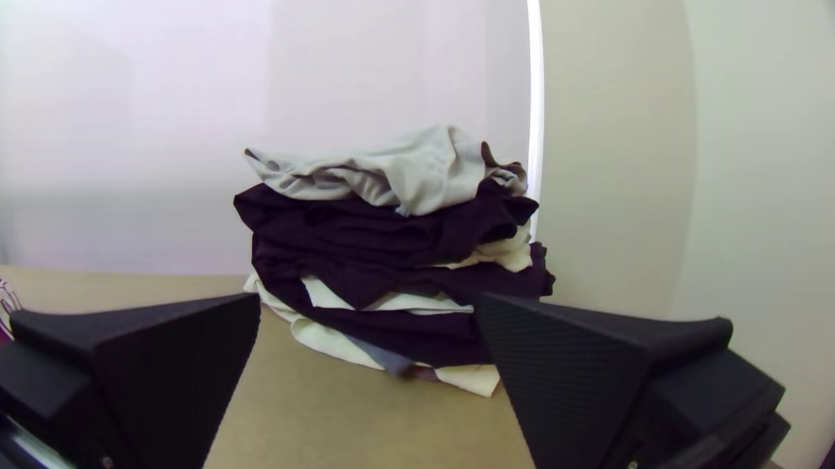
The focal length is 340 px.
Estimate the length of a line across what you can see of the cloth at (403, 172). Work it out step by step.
Real size: about 23.0 cm
Edges: (273, 189), (495, 161)
Apparent size = sqrt((495 - 273)^2 + (189 - 161)^2) = 224 px
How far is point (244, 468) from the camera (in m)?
0.18
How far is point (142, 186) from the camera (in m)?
0.56
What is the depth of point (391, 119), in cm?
64.1
